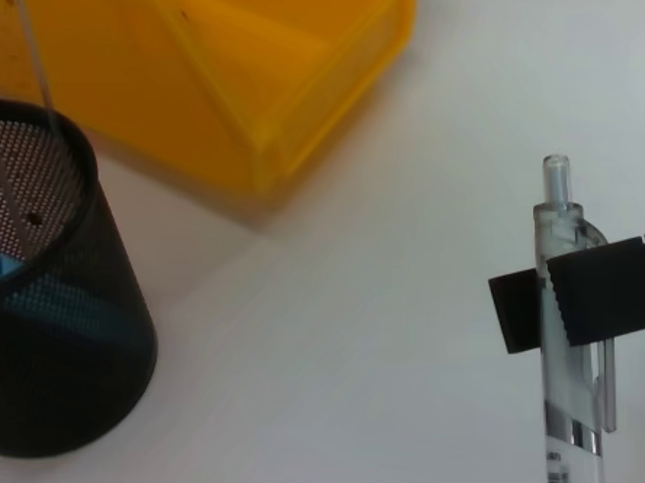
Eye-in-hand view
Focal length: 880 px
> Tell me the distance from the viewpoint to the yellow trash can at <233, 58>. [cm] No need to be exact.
45 centimetres
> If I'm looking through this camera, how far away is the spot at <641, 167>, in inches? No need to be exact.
16 inches
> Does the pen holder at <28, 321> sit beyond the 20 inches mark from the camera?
no
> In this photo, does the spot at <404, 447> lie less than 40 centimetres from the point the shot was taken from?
yes
